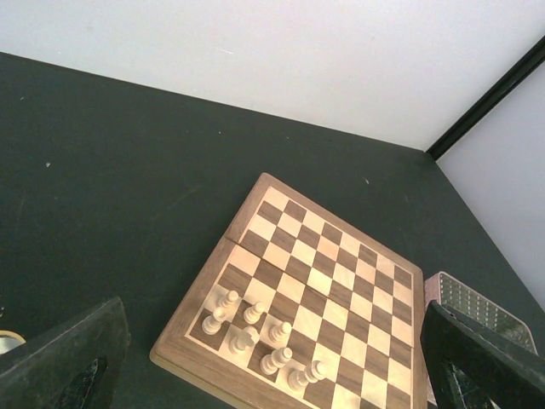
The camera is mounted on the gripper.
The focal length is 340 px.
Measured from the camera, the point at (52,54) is 494 mm away.
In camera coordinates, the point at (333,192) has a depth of 577 mm.
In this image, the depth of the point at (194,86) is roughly 596 mm.
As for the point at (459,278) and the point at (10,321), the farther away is the point at (459,278).
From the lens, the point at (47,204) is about 343 mm away.
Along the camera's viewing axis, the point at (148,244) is 364 mm out.
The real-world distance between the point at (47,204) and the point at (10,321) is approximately 124 mm.
